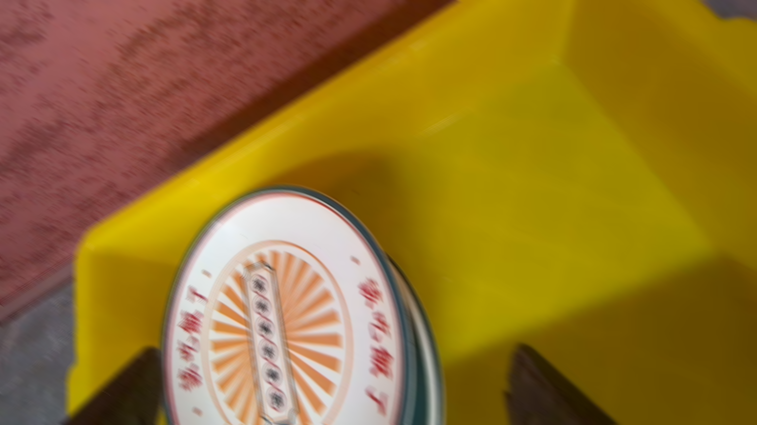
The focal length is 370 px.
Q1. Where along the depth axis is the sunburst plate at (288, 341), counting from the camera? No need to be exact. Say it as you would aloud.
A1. nine inches

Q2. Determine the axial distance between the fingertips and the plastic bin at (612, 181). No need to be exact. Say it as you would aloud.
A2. five inches

